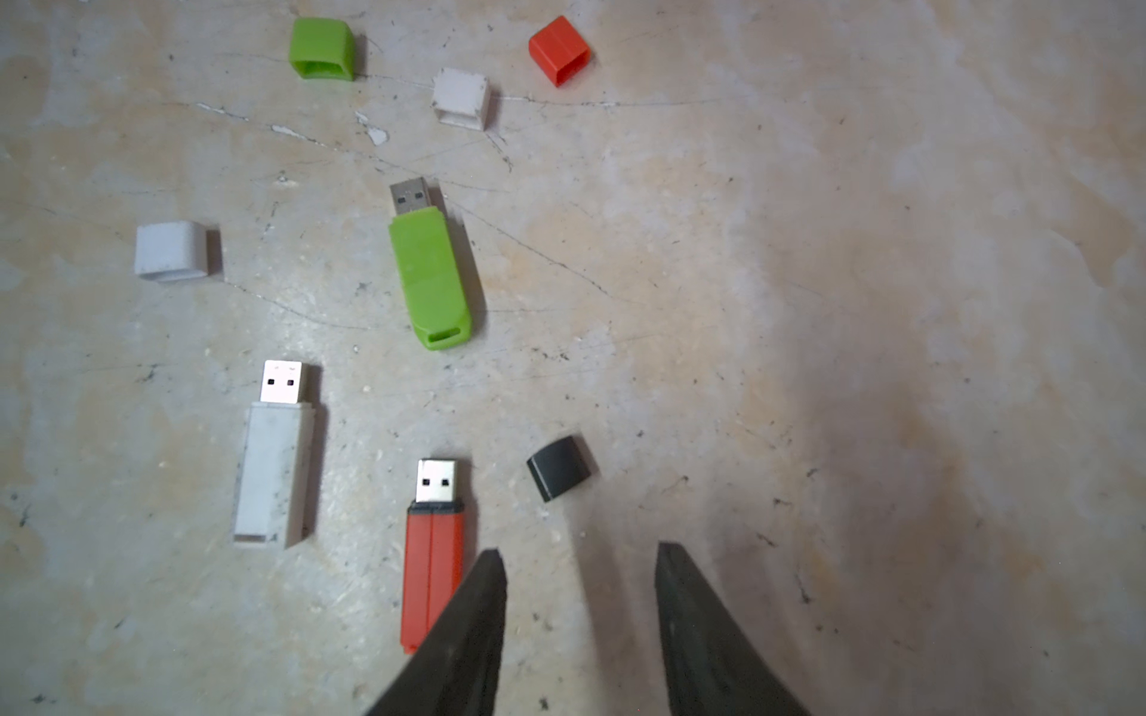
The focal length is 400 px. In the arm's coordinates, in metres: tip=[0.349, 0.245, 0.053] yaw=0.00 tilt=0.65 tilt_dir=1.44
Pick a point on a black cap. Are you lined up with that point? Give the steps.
Black cap: pixel (559, 466)
Spot straight below the gripper: (567, 538)
Error right in the image ~ -0.003 m
Error up in the image ~ 0.022 m
Image right, in the arm's axes = (cos(yaw), sin(yaw)) = (cos(0.00), sin(0.00)) = (1.000, 0.000)
Image up, in the arm's axes = (-sin(yaw), cos(yaw)) = (0.000, 1.000)
Move = error right * image right + error up * image up = -0.003 * (1.000, 0.000) + 0.022 * (0.000, 1.000) = (-0.003, 0.022) m
Target = tip + move = (0.349, 0.245) + (-0.003, 0.022) = (0.346, 0.267) m
Length of the move = sqrt((-0.003)**2 + 0.022**2) = 0.022 m
Lined up (within 0.02 m)? 0.022 >= 0.02, so no
